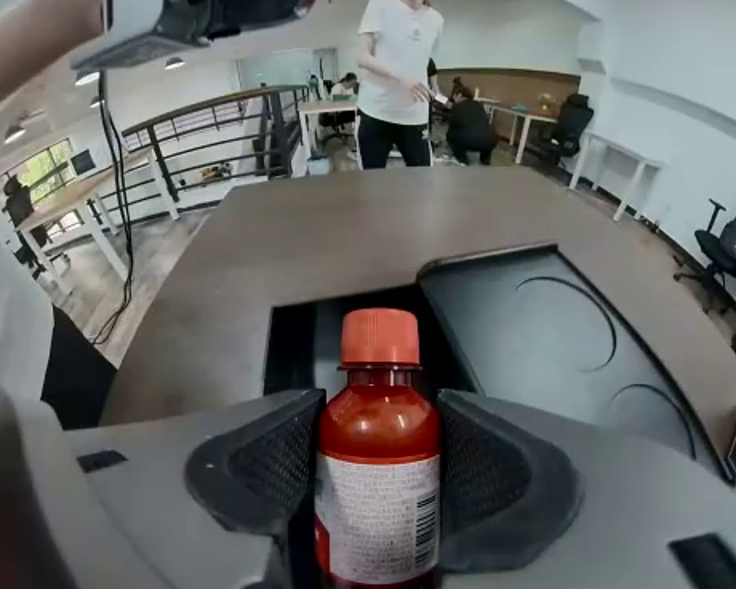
How far away from the viewer does pixel (240, 143) sit?
Answer:
2.2 m.
Is pixel (172, 319) more than 0.2 m from where the picture was taken?
Answer:
Yep.
does pixel (378, 255) sit closer to the lens than pixel (548, 117) does
Answer:
Yep.
Q: distance between pixel (240, 143) and pixel (172, 319)?
Answer:
2.7 m.
